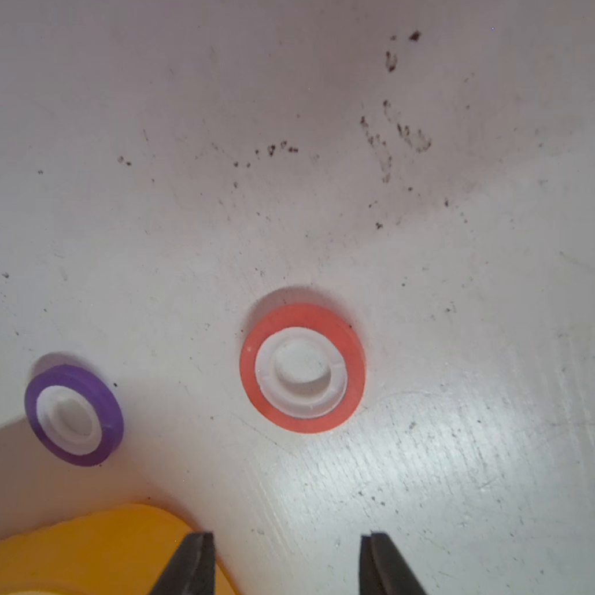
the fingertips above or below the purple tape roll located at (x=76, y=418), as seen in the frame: below
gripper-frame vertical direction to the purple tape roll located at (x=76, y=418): down
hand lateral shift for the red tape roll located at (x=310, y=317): right: 4 mm
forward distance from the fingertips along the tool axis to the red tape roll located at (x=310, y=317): 86 mm
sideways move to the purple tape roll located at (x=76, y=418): left: 124 mm
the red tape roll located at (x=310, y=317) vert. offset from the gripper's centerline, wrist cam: up: 22 mm
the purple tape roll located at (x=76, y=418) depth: 215 mm
